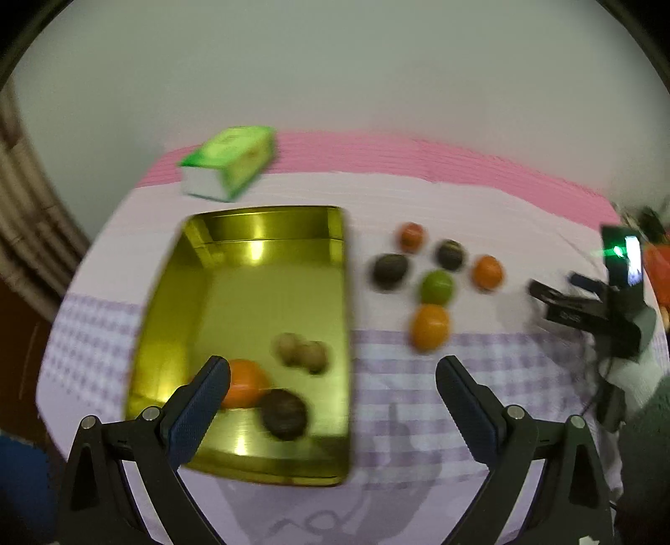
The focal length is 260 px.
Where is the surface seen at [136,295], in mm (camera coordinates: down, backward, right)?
(14, -241, -234)

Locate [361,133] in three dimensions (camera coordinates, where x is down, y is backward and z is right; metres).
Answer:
(-0.290, -0.437, 0.054)

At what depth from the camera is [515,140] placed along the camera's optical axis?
1.253 ft

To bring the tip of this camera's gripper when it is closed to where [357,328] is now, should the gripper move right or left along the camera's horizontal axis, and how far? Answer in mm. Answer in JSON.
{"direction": "right", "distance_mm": 22}

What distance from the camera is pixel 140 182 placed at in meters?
0.390

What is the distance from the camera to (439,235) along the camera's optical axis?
0.948 feet

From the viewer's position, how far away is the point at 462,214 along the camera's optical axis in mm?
313

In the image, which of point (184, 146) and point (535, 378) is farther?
point (184, 146)

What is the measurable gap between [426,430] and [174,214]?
0.405 m

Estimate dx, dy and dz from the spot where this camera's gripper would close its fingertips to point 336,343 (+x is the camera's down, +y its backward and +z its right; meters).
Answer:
(0.017, -0.086, 0.003)

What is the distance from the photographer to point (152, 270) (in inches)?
10.29

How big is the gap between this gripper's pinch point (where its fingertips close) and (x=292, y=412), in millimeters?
67

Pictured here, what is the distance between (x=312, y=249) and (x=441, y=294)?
140 millimetres

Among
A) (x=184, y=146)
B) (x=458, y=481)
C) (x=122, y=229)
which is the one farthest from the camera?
(x=184, y=146)

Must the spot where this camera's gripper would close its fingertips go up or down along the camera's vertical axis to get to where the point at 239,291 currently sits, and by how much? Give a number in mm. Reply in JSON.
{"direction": "up", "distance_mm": 27}

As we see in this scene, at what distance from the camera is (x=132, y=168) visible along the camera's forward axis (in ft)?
1.580

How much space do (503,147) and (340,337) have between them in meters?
0.524

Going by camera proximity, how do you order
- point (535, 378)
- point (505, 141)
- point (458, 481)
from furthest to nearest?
point (505, 141) → point (535, 378) → point (458, 481)

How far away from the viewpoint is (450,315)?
0.758 feet

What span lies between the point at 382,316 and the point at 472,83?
45.5 centimetres

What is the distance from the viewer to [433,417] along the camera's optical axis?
17.9 centimetres

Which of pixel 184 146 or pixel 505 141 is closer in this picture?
pixel 505 141

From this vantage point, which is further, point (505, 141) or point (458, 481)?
point (505, 141)

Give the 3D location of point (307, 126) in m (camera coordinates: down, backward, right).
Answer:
(-0.303, -0.432, -0.051)

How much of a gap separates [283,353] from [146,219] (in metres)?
0.323

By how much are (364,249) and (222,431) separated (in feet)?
0.743

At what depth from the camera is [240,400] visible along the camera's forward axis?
0.161m
